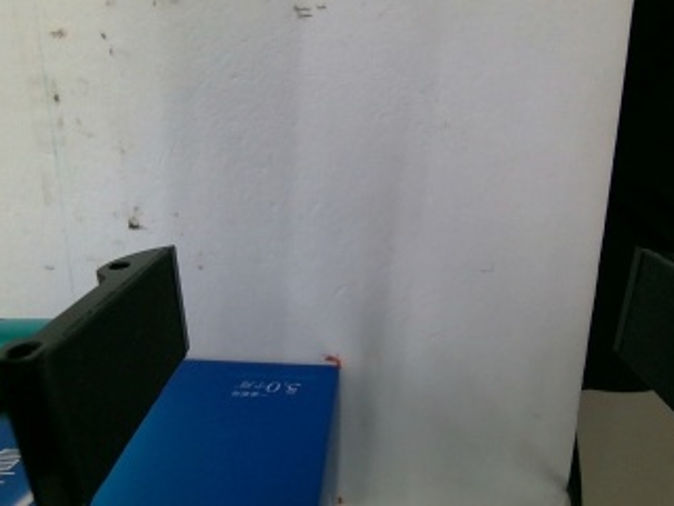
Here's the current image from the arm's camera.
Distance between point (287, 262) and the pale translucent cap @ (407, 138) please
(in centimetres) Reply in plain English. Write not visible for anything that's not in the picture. not visible
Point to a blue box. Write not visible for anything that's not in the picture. (230, 433)
